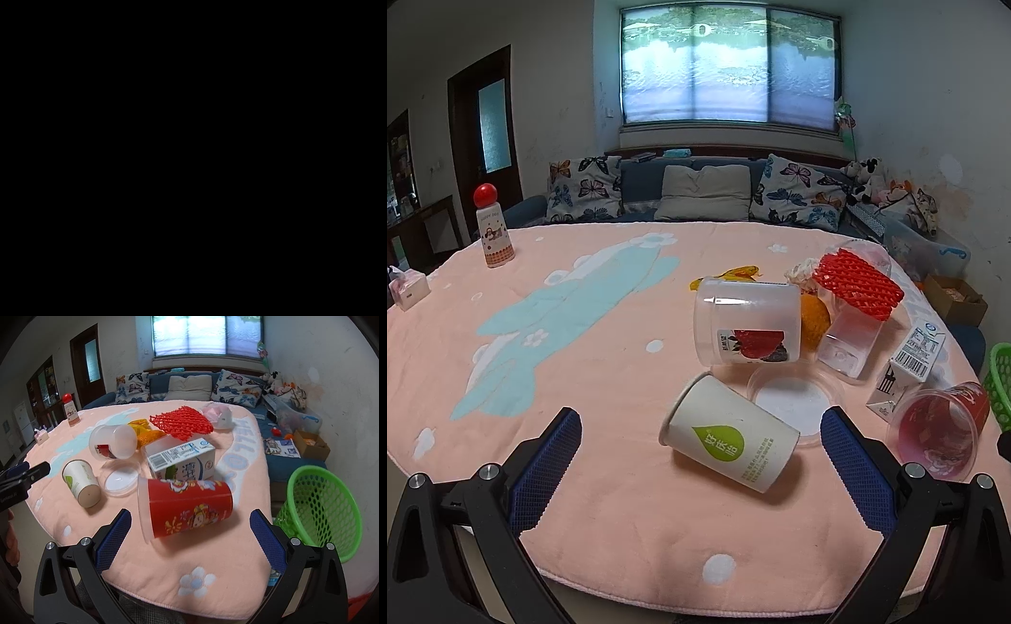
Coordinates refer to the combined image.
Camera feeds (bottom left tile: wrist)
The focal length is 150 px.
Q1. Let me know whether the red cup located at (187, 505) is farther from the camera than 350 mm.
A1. No

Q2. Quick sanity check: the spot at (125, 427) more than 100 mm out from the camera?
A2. Yes

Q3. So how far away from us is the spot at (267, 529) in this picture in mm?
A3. Roughly 77 mm from the viewpoint.

